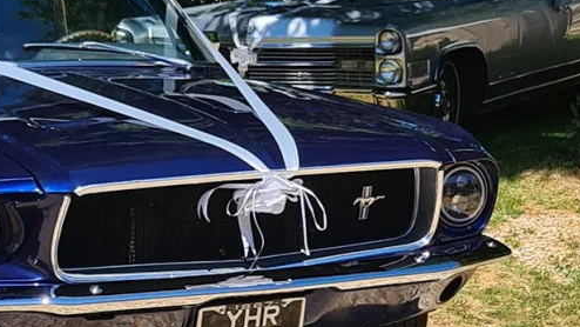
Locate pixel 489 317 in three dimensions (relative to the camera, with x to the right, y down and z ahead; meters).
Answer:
(0.85, 0.66, 6.42)

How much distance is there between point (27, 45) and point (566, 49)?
6526 mm

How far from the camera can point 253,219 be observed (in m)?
4.30

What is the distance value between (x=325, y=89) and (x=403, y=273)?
4.75m

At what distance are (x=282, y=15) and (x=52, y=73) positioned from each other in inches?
176

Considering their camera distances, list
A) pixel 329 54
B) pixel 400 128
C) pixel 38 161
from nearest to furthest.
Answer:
pixel 38 161, pixel 400 128, pixel 329 54

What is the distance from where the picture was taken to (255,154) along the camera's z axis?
4.32 meters

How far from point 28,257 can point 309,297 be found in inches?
33.9

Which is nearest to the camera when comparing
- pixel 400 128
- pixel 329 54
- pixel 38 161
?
pixel 38 161

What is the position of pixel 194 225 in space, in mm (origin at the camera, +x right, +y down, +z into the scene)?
(-278, 179, 4273)

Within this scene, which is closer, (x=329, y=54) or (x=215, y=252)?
(x=215, y=252)

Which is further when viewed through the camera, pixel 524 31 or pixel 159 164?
pixel 524 31

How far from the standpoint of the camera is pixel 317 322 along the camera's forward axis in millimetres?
4451

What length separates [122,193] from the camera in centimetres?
414

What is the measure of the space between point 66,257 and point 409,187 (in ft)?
3.87

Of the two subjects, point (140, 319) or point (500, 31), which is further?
point (500, 31)

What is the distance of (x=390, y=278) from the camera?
450cm

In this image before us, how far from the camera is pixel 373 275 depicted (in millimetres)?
4460

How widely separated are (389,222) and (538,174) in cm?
474

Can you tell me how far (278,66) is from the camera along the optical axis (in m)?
9.42

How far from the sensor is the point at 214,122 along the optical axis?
4.58m

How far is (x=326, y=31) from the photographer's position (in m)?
9.25

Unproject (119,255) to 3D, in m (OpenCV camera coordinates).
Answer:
(-0.49, 0.26, 4.19)
